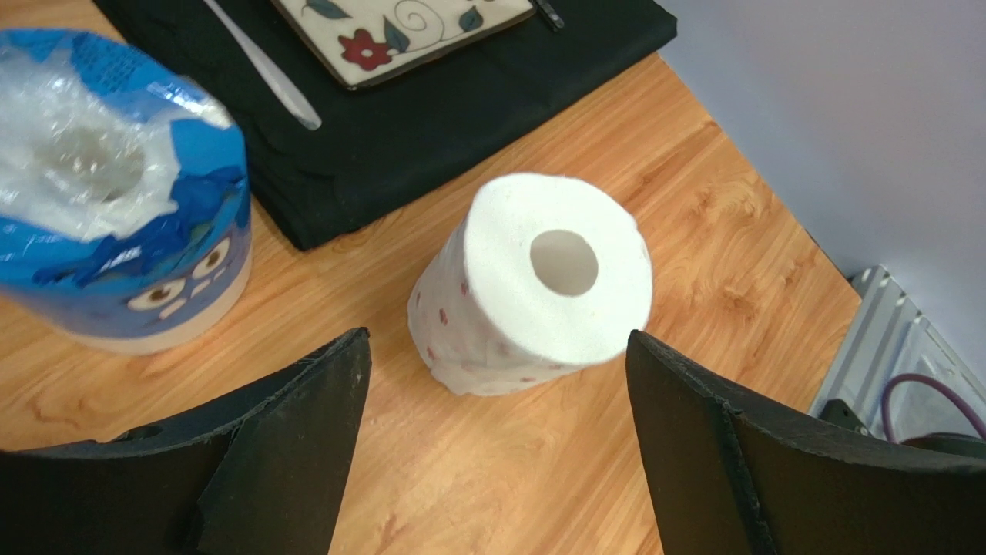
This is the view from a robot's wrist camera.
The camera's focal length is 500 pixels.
[request] I want to know how far the wooden table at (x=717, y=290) is from the blue-wrapped roll at (x=115, y=220).
Options: 835 mm | 440 mm
[reply] 440 mm
[request] between the bare white roll at (x=532, y=284) and the wooden table which is further from camera
Options: the wooden table | the bare white roll
[reply] the wooden table
[request] What length does the bare white roll at (x=532, y=284) have?
Options: 45 mm | 81 mm | 147 mm
[reply] 147 mm
